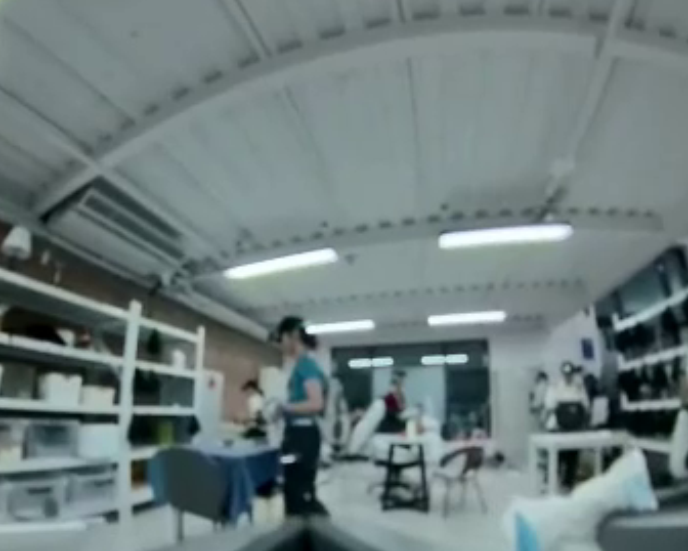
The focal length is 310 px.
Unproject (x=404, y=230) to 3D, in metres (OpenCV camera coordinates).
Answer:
(0.606, -0.462, 3.210)

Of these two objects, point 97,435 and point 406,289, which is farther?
point 406,289

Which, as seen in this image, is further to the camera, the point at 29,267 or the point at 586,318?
the point at 586,318

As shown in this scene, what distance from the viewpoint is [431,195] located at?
286.4 cm

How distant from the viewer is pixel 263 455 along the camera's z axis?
5.111 ft

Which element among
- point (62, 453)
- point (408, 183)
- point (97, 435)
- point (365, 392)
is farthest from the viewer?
point (365, 392)

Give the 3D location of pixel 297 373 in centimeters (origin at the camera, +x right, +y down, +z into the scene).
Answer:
(-25.9, 55.4, 167.2)

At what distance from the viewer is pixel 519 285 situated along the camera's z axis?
15.141 ft

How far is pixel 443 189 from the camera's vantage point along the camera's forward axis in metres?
2.781

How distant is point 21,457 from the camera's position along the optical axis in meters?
1.102

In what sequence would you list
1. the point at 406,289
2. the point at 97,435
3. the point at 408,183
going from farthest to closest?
the point at 406,289 > the point at 408,183 > the point at 97,435

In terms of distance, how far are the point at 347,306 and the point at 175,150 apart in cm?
364.2

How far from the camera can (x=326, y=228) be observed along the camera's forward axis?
10.748 ft

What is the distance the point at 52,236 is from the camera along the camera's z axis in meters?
2.129

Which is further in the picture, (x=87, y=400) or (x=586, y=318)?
(x=586, y=318)

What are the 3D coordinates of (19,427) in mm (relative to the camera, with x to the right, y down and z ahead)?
(-2096, 822, 1171)

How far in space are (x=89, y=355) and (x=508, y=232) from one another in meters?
3.623

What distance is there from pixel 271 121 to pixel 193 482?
2309mm

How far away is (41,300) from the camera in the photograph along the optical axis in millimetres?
1660

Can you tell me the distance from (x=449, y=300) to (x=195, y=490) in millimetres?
4558

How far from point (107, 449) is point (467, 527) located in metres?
3.112

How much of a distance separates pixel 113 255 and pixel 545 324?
6.940 meters

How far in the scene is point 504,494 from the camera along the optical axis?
2.807 m
